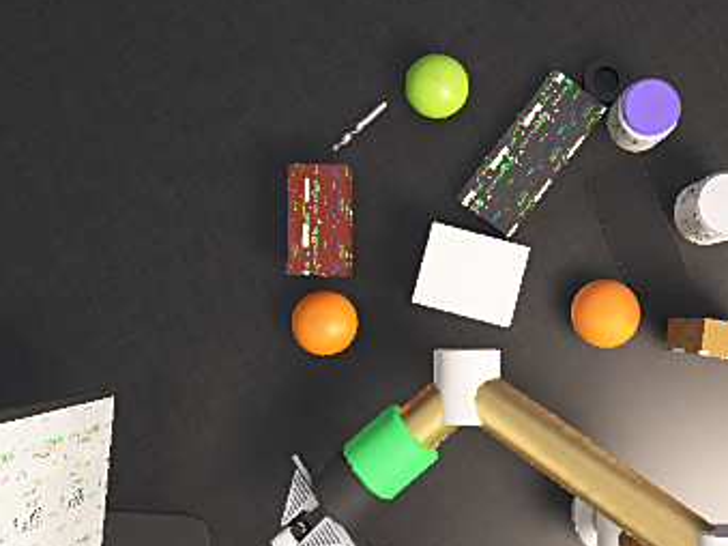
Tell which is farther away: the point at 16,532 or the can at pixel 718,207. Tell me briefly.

The farther one is the can at pixel 718,207.

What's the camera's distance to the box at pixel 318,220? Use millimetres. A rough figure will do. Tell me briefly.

Roughly 1174 mm from the viewpoint.

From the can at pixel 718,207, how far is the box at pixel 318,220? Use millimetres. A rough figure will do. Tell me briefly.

About 439 mm, straight-line.

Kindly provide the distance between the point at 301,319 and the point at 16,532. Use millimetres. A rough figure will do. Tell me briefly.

402 mm or so.

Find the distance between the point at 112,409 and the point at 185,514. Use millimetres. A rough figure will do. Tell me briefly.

Roughly 198 mm in a straight line.

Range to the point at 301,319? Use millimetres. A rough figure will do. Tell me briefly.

The camera is 1184 mm from the point at 301,319.

